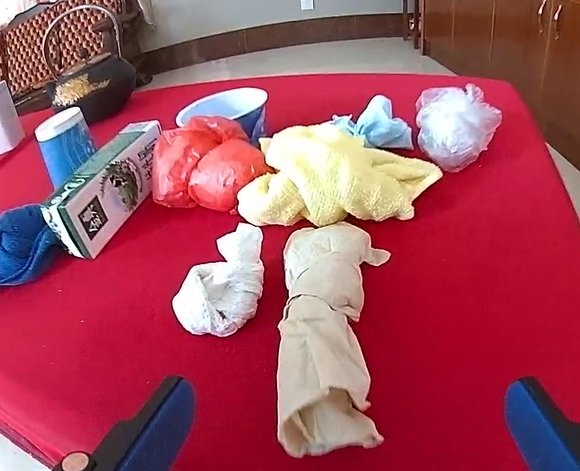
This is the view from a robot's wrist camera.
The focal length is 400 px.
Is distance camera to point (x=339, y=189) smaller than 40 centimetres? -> yes
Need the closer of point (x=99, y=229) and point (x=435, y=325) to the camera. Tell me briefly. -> Weighing point (x=99, y=229) against point (x=435, y=325) for camera distance, the nearer is point (x=435, y=325).
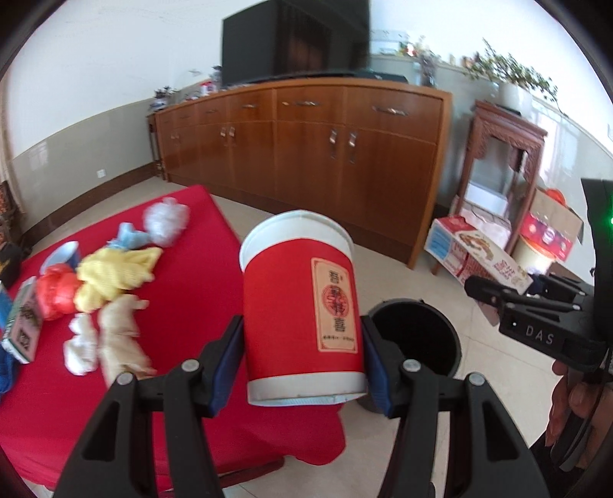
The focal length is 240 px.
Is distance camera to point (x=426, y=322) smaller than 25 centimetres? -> no
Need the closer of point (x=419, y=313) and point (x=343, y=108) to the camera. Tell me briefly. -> Weighing point (x=419, y=313) against point (x=343, y=108) for camera distance, the nearer is point (x=419, y=313).
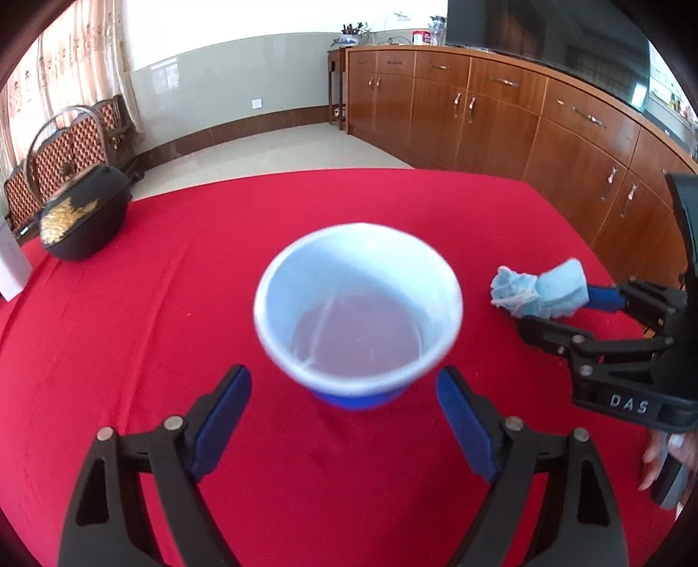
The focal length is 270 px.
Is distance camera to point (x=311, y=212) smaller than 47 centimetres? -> yes
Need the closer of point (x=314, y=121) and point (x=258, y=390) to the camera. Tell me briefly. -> Weighing point (x=314, y=121) against point (x=258, y=390) for camera distance, the nearer is point (x=258, y=390).
